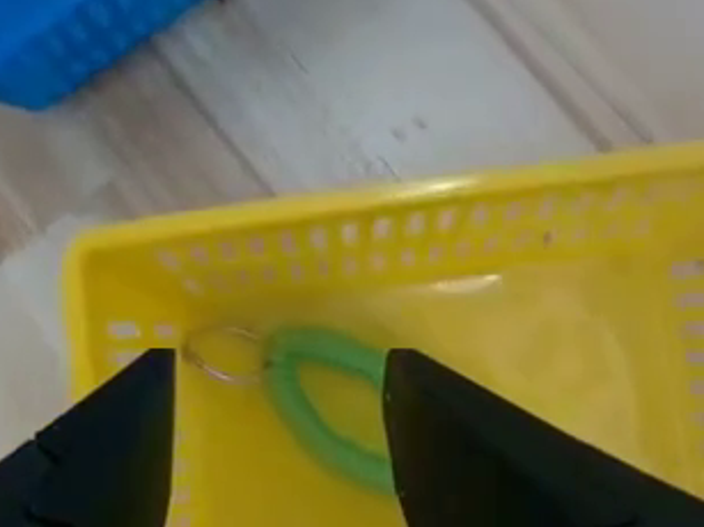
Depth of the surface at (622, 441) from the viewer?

8.1 in from the camera.

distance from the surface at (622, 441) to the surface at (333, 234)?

It comes to 3.8 in.

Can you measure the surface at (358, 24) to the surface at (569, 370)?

The distance is about 4.4 in.

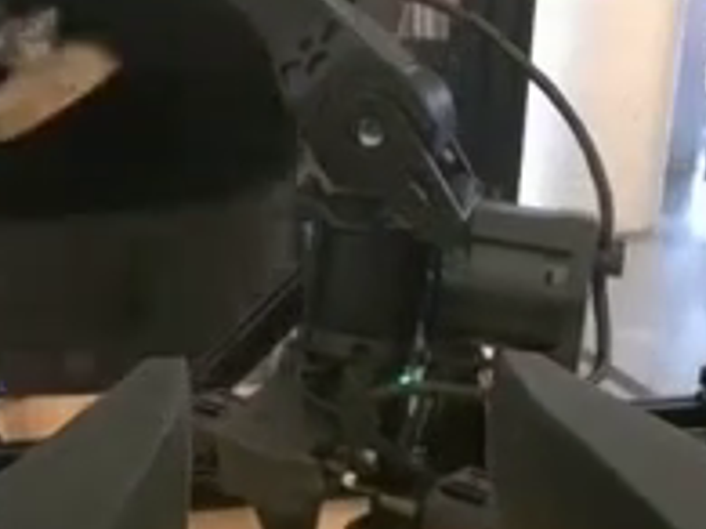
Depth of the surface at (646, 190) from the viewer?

171.0 in from the camera.

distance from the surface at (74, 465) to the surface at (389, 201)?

It comes to 17.2 in.

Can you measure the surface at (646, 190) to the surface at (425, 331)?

The distance is about 155.4 in.

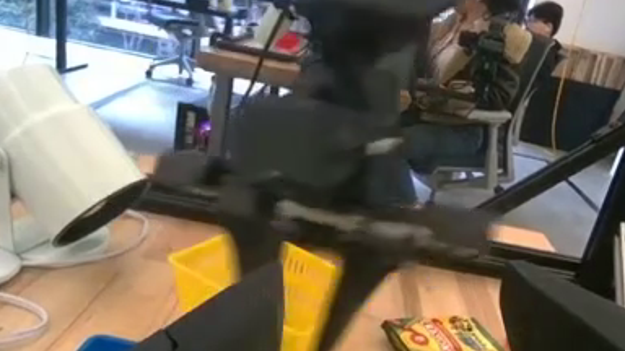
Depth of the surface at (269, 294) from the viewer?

3.5 in from the camera.

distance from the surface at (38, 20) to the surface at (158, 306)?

It comes to 183.8 in.

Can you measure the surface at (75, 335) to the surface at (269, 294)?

The distance is about 16.4 in.

